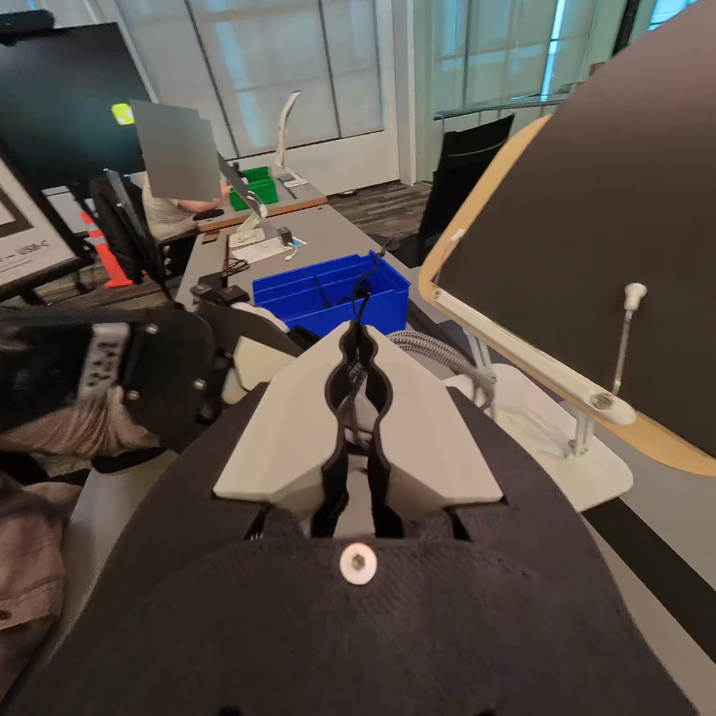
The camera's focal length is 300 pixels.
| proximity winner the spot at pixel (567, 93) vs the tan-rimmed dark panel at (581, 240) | The tan-rimmed dark panel at (581, 240). |
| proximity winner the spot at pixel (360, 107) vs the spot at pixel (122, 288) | The spot at pixel (122, 288). |
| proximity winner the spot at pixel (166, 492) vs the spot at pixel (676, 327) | The spot at pixel (166, 492). |
